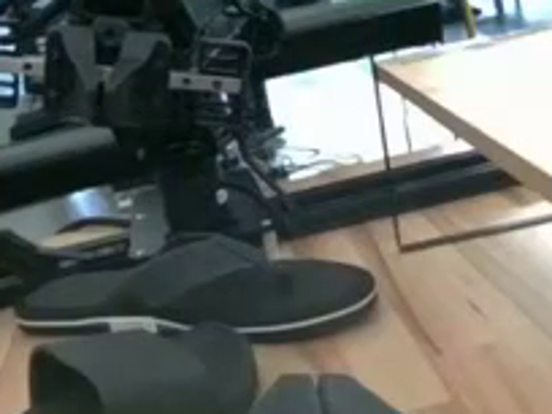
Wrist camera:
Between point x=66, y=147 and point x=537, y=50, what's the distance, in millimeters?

Roughly 610 mm

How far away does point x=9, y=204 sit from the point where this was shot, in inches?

Roughly 40.4 in

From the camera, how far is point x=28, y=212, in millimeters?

Roughly 1022 mm

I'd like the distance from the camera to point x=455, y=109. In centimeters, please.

Roughly 44.9 cm

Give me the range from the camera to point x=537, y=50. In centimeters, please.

Roughly 56.2 cm

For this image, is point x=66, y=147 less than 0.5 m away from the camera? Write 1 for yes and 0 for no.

0

